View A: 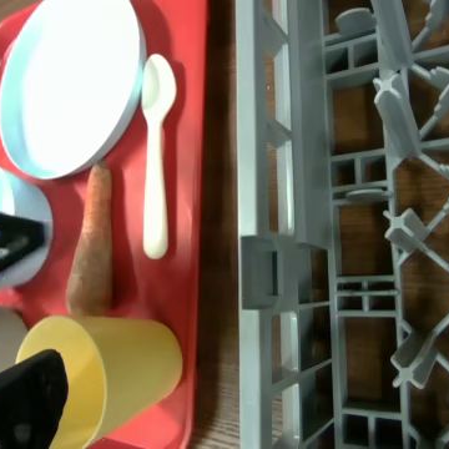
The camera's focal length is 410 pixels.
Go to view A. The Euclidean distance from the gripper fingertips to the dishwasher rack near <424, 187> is 0.172 metres.
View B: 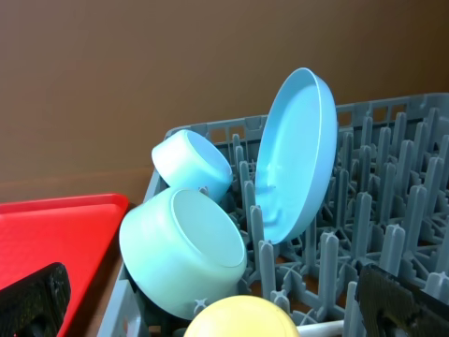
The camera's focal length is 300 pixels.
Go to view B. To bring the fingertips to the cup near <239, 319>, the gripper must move 0.013 metres right, 0.060 metres down and 0.034 metres forward.
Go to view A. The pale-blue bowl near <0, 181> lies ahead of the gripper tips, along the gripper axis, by 0.260 metres.
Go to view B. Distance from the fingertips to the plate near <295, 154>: 0.283 metres.
